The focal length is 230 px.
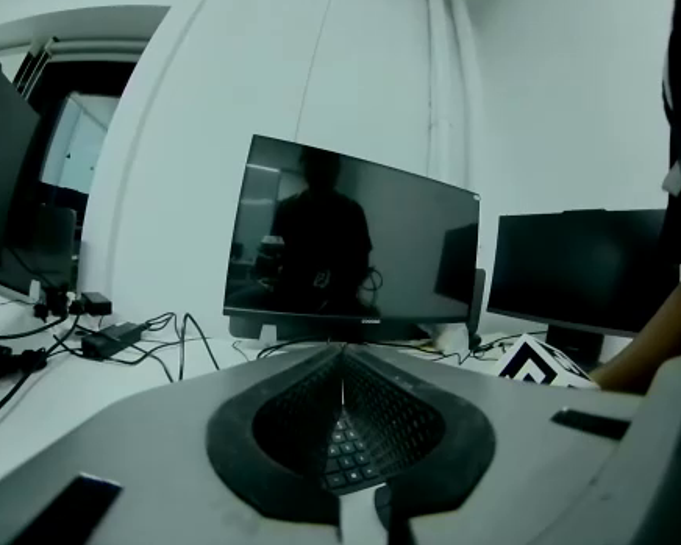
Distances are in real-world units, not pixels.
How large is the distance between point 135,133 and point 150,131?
1.83 inches

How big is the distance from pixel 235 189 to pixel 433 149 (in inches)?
28.44

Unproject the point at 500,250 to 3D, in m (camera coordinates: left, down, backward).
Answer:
(-0.530, -0.058, -0.695)

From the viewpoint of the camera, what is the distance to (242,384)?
0.233ft

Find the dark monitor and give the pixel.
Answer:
(358, 233)

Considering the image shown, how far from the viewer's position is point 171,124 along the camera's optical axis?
1.679ft

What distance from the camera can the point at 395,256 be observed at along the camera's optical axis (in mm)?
532

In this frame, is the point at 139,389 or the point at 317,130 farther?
the point at 317,130

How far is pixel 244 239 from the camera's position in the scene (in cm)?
42.9

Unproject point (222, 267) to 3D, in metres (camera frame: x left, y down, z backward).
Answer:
(0.329, -0.006, -0.620)

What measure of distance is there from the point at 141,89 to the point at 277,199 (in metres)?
0.608

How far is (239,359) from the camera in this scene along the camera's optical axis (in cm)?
47.1

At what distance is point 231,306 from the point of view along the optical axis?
17.16 inches

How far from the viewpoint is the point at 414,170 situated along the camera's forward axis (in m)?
0.809

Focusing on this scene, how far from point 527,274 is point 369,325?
0.519 metres

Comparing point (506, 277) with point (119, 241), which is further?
point (506, 277)

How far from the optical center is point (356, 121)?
27.95 inches

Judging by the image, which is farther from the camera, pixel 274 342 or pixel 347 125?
pixel 347 125
